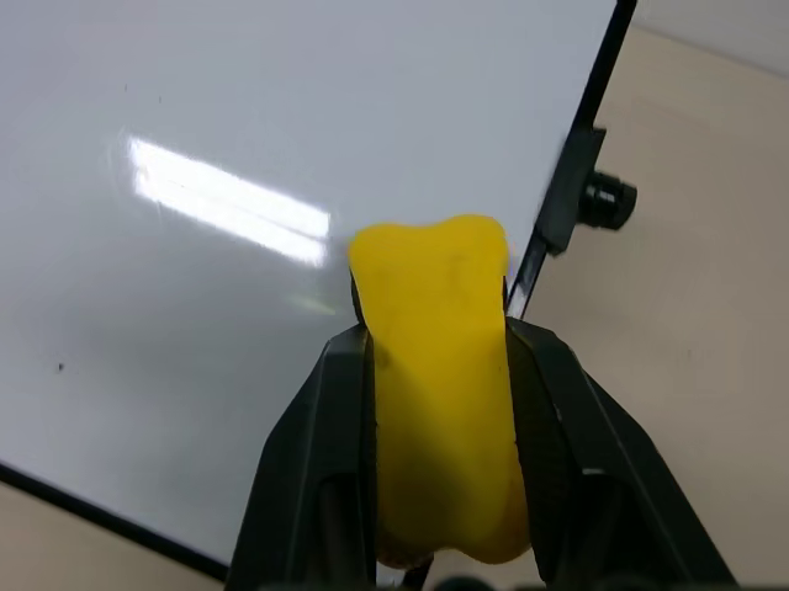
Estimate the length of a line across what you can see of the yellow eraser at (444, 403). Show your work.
Physical span ≈ 6.3 cm
Edge pixels: (425, 226), (460, 550)
Span in pixels = √((460 − 425)² + (550 − 226)²) = 326 px
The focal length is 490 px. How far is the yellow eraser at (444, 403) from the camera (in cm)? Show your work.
Depth = focal length × physical span / span in pixels = 490 × 6.3 / 326 = 9.5 cm
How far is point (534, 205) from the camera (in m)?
0.125
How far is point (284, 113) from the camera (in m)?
0.127
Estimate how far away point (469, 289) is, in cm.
9.8
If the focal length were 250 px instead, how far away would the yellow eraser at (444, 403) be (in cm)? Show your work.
Depth = focal length × physical span / span in pixels = 250 × 6.3 / 326 = 4.8 cm
